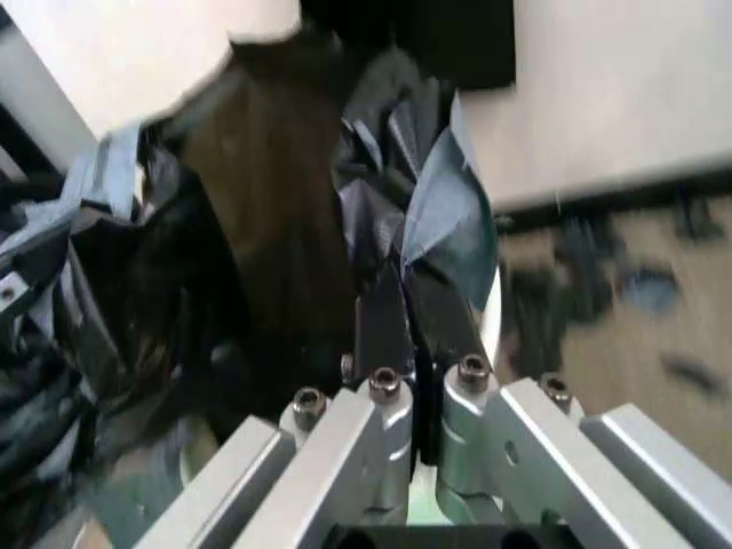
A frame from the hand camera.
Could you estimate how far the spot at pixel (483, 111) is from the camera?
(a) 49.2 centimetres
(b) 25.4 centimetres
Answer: (a)
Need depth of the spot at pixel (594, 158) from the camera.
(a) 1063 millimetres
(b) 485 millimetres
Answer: (b)
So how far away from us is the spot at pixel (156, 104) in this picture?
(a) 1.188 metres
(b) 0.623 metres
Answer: (b)
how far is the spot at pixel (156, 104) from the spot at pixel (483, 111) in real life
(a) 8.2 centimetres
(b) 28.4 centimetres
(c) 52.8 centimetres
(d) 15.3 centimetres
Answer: (c)
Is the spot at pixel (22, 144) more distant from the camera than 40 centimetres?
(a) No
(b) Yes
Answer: (b)
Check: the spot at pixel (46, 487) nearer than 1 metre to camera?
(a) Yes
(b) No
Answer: (a)
